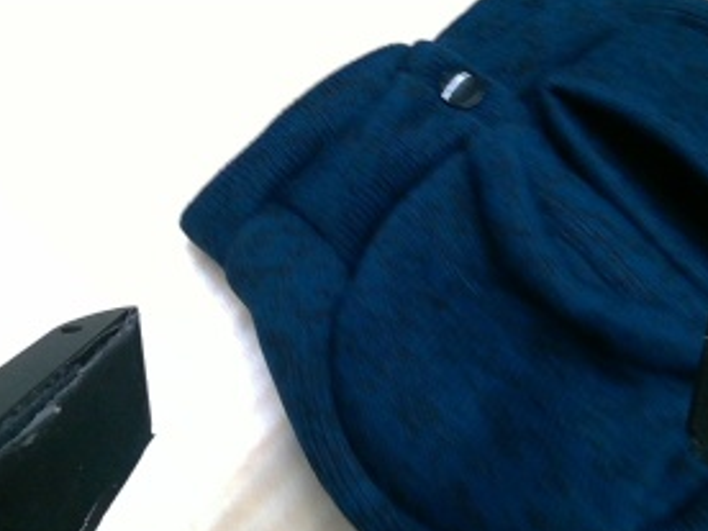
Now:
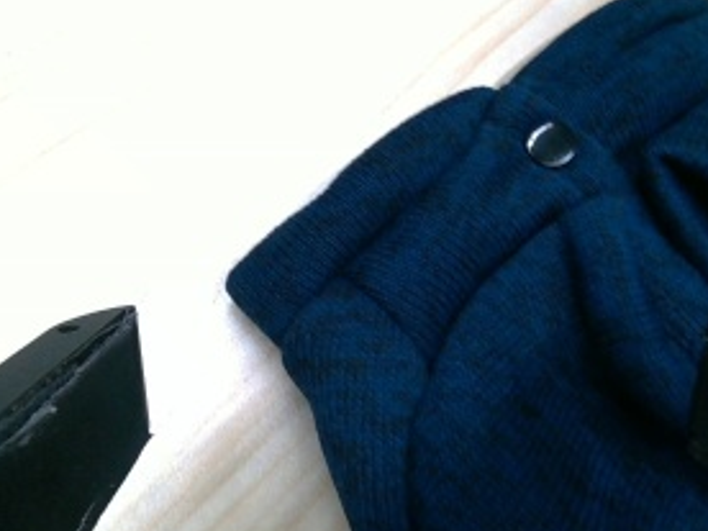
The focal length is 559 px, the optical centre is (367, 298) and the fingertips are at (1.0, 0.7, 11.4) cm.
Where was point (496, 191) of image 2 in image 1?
[409, 126]
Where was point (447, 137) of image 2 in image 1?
[366, 84]
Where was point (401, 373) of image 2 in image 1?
[324, 274]
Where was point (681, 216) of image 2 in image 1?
[573, 139]
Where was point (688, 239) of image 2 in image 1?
[581, 159]
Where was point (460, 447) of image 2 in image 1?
[375, 332]
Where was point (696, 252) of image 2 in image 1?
[588, 170]
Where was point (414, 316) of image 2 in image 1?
[334, 227]
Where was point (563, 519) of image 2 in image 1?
[465, 388]
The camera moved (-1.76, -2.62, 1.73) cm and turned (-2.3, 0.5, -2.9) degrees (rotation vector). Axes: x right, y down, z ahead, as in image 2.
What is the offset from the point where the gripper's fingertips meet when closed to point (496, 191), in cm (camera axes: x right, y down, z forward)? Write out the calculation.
Same point in image 1: (409, 126)
Lens distortion: small
Without the rotation = (409, 126) rotated by (2.3, -0.5, 2.9) degrees = (414, 104)
Parallax in y = 104 - 191 = -87 px
Pixels from centre = 104 - 298 = -194 px
Depth = (focal length × move down - pixels from centre × move ahead) / parallax = (559 × (-2.62) - (-194) × 1.73) / (-87) = (-1464.58 - (-335.62)) / (-87) = -1128.96 / (-87) = 13.0 cm
Right of the camera = (x - centre x) × depth / focal length = (496 - 367) × 13.0 / 559 = 3.0 cm
Down from the camera = (y - centre y) × depth / focal length = (191 - 298) × 13.0 / 559 = -2.5 cm
From the fingertips = (right, down, depth) - fingertips = (3.0, -2.5, 13.0) - (1.0, 0.7, 11.4) = (2.0, -3.2, 1.6) cm
Between the fingers? no
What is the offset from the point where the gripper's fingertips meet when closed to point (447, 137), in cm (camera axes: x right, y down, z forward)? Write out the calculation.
Same point in image 1: (366, 84)
Lens distortion: small
Without the rotation = (366, 84) rotated by (2.3, -0.5, 2.9) degrees = (373, 58)
Parallax in y = 58 - 137 = -79 px
Pixels from centre = 58 - 298 = -240 px
Depth = (focal length × move down - pixels from centre × move ahead) / parallax = (559 × (-2.62) - (-240) × 1.73) / (-79) = (-1464.58 - (-415.2)) / (-79) = -1049.38 / (-79) = 13.3 cm
Right of the camera = (x - centre x) × depth / focal length = (447 - 367) × 13.3 / 559 = 1.9 cm
Down from the camera = (y - centre y) × depth / focal length = (137 - 298) × 13.3 / 559 = -3.8 cm
From the fingertips = (right, down, depth) - fingertips = (1.9, -3.8, 13.3) - (1.0, 0.7, 11.4) = (0.9, -4.5, 1.9) cm
Between the fingers? no
